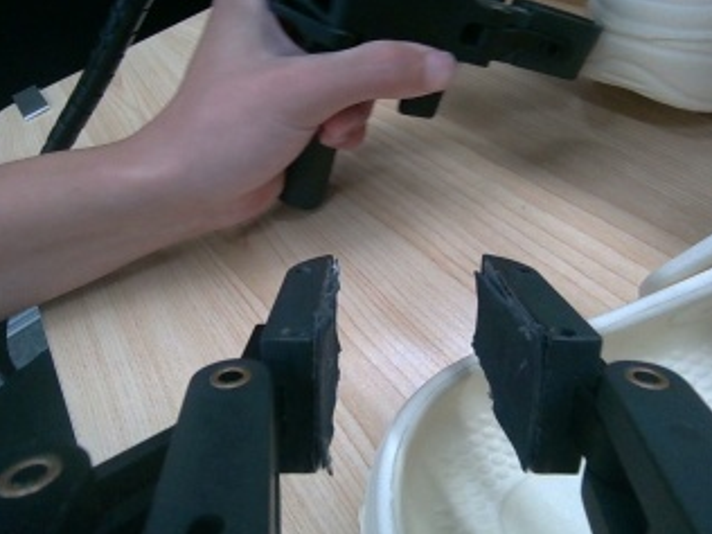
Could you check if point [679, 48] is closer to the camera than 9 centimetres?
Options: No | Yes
No
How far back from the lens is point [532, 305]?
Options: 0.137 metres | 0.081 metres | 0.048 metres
0.081 metres
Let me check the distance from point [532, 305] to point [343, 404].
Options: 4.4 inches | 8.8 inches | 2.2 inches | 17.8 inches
4.4 inches
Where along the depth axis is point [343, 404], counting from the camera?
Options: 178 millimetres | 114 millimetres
178 millimetres
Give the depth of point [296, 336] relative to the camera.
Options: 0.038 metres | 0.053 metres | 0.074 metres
0.074 metres
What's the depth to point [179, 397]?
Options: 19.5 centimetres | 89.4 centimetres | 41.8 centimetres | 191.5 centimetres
19.5 centimetres
